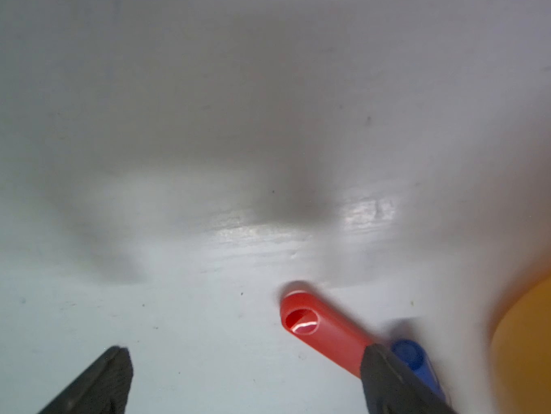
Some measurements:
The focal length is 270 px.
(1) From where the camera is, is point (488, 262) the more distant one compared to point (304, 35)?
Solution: Yes
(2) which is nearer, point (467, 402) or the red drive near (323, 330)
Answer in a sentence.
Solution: It looks like the red drive near (323, 330) is nearer.
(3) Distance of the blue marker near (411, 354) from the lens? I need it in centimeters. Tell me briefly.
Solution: 12.6 centimeters from the camera.
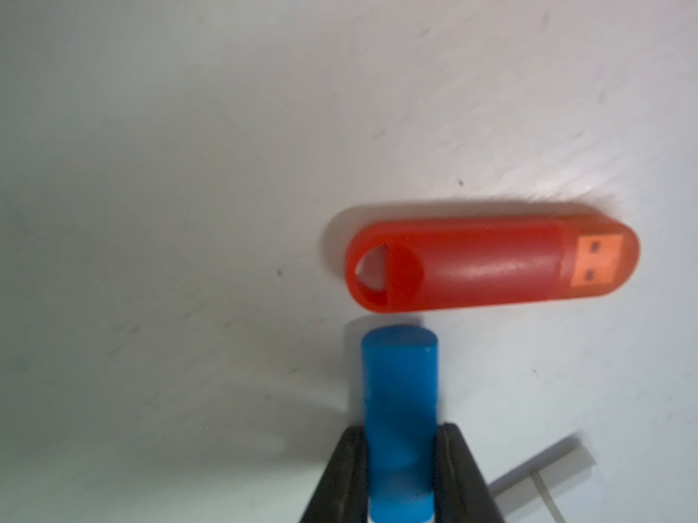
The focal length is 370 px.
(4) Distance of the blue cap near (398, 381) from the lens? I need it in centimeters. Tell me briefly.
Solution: 8.3 centimeters from the camera.
